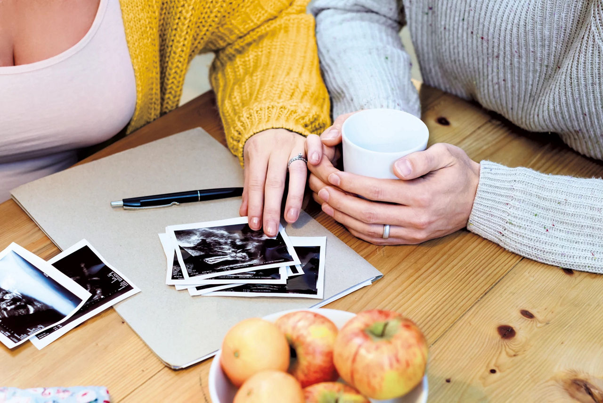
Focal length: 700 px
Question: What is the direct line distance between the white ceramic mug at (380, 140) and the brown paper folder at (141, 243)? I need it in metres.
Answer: 0.26 m

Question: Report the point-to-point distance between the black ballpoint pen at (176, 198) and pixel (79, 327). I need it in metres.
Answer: 0.18 m

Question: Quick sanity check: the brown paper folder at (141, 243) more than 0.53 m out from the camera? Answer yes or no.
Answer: yes

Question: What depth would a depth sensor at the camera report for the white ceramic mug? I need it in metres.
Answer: 0.72 m

